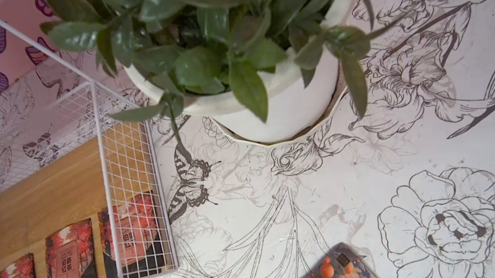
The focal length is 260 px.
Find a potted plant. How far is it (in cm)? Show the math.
Location: (229, 28)
Opposite edges: (54, 44), (369, 44)
Span in pixels = 369 - 54 = 315 px
Physical span ≈ 13.7 cm
Distance from the camera = focal length · physical span / span in pixels = 260 · 13.7 / 315 = 11.3 cm
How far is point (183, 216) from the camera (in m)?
0.305
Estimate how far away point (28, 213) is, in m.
0.378
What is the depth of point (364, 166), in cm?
24.8
